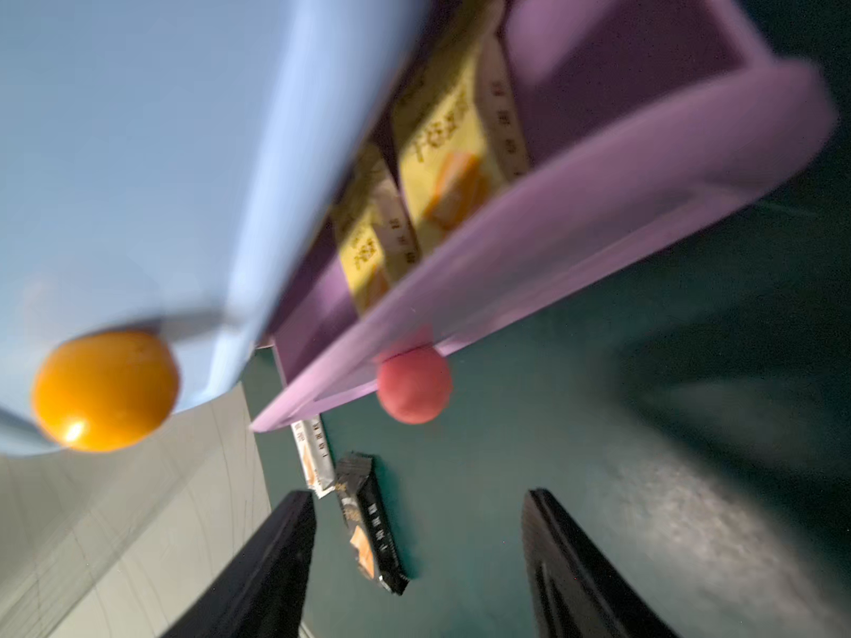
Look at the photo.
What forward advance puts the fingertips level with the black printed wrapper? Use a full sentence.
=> In the pointing direction, the distance still to close between the jaws and the black printed wrapper is 8.3 cm.
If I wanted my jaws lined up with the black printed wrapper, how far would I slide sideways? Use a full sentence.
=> For the fingers to line up with the black printed wrapper, the hand should shift 2.2 cm to the left.
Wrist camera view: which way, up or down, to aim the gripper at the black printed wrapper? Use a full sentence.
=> Judging by the wrist camera, the tool tip reaches alignment with the black printed wrapper by moving down.
